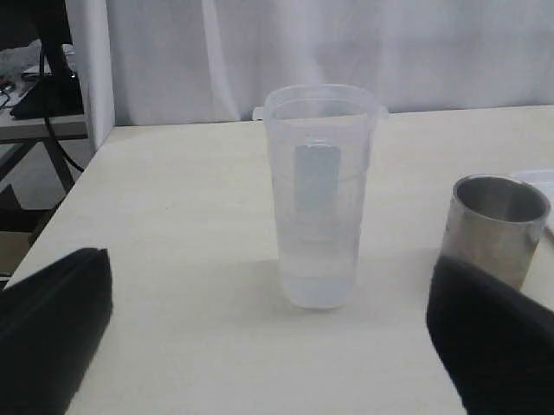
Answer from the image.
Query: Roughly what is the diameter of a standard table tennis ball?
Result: About 40 millimetres
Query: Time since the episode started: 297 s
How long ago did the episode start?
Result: The episode started 297 seconds ago.
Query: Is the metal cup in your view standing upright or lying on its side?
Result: The metal cup is standing upright.
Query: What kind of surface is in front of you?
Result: It is a pale, flat tabletop.
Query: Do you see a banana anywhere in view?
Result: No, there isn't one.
Query: From the camera, how far is the spot at (156, 176)?
Result: Roughly 21.5 inches
Query: Is the spot at (213, 91) in front of the container at (319, 194), as seen from the camera?
Result: No
